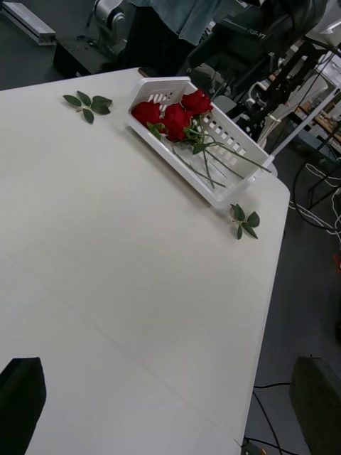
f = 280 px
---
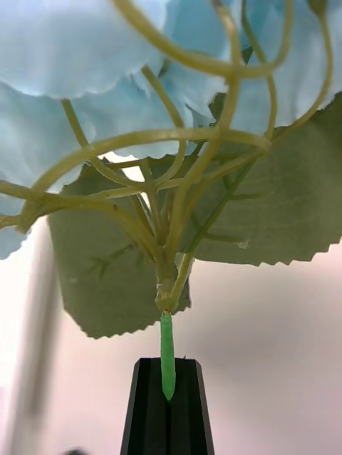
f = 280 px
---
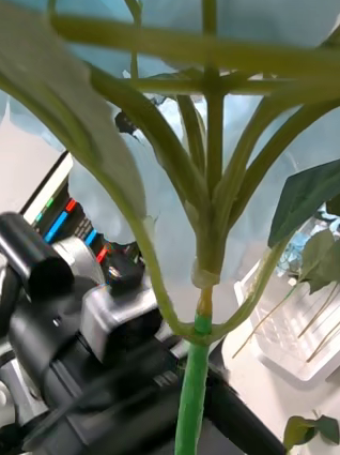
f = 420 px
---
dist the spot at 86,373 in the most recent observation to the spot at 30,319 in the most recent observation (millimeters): 75
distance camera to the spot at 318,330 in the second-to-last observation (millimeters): 271
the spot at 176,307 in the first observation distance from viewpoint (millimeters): 479
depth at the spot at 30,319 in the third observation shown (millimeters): 297
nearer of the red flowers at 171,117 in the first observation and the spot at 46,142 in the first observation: spot at 46,142 in the first observation
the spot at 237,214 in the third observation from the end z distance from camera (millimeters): 747
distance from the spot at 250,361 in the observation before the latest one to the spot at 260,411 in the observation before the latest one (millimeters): 48
